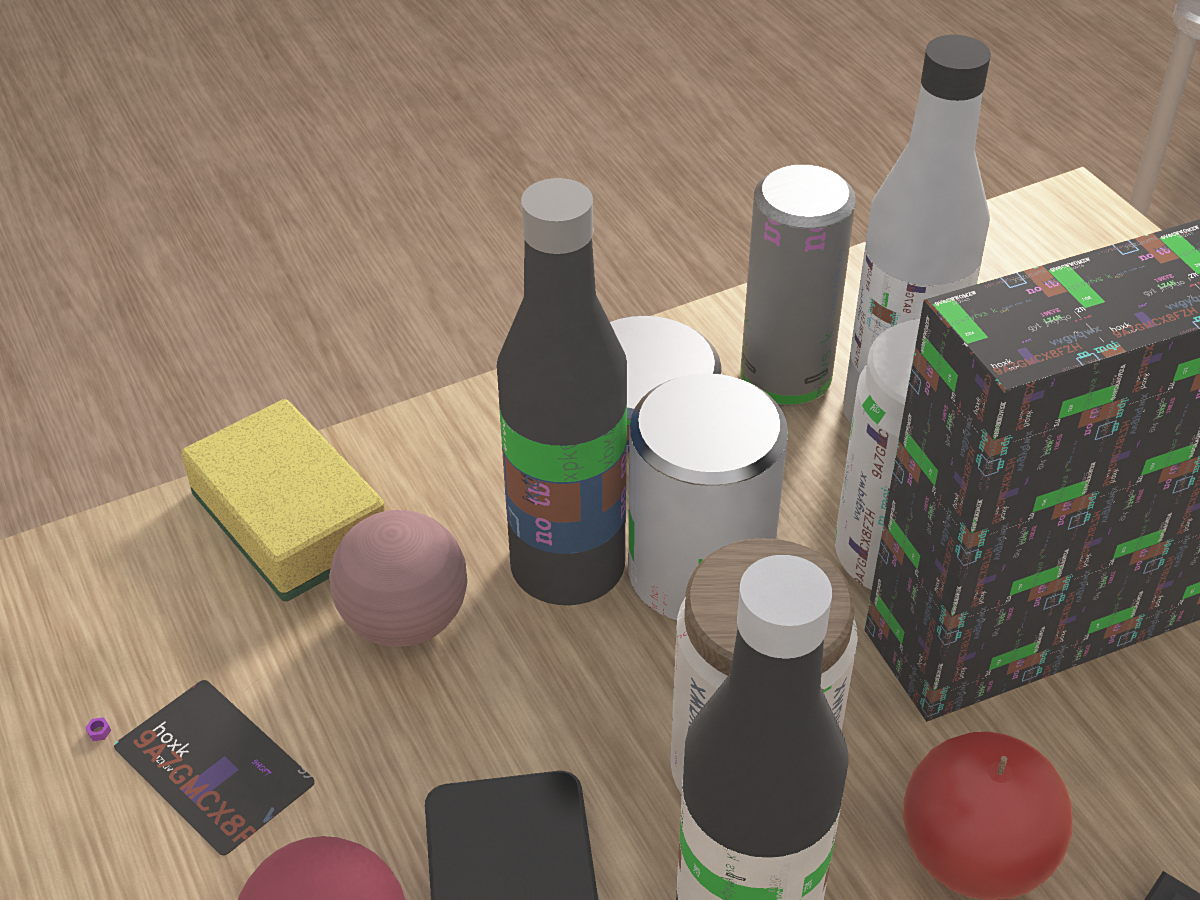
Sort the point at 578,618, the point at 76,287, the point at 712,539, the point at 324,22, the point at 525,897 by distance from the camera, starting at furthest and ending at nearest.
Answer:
the point at 324,22 > the point at 76,287 > the point at 578,618 > the point at 712,539 > the point at 525,897

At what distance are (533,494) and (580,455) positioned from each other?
0.037 m

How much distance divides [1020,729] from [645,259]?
1693 millimetres

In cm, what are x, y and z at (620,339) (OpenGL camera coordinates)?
(1.2, 6.2, -90.6)

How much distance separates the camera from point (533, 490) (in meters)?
0.761

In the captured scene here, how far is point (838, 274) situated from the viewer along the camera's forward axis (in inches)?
33.68

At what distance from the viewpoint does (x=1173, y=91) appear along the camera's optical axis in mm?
2079

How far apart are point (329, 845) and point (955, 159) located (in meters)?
0.430

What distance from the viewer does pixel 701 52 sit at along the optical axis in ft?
9.183

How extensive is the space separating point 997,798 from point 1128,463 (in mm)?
151

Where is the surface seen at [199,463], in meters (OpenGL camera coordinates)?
(-0.209, -0.007, -0.841)

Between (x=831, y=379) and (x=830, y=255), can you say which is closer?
(x=830, y=255)

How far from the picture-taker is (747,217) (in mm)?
2468

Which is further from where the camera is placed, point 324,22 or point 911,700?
point 324,22

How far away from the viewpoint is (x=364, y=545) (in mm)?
761

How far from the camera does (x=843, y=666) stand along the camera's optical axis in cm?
65.8

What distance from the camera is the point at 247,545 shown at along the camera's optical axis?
824 mm
